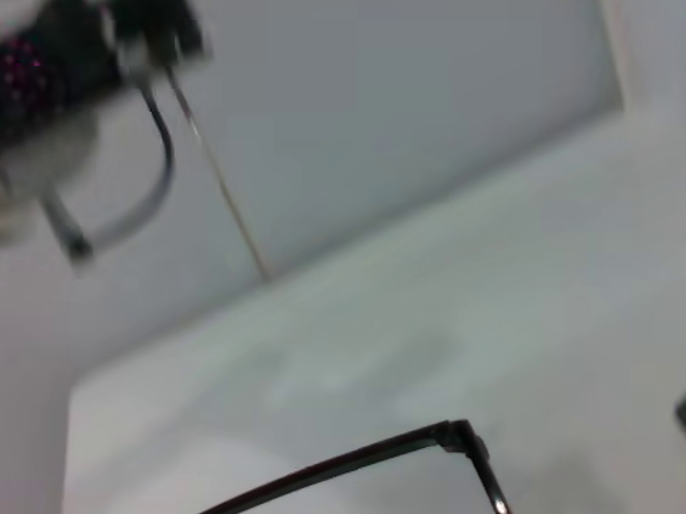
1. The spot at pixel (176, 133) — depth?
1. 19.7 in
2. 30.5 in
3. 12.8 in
2
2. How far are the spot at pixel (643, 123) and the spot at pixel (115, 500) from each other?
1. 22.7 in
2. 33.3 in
1
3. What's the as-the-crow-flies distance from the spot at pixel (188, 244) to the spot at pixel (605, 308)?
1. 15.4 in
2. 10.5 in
1
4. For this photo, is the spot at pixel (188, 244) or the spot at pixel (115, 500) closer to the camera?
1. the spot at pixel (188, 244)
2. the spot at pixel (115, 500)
2
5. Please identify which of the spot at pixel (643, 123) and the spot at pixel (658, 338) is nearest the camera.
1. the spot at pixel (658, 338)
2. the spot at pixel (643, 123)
1
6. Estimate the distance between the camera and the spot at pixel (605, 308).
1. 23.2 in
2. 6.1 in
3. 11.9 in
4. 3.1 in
1
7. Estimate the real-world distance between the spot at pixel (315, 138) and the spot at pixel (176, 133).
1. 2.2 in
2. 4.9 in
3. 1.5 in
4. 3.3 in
2
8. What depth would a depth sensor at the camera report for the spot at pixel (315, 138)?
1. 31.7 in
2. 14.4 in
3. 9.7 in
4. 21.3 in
1
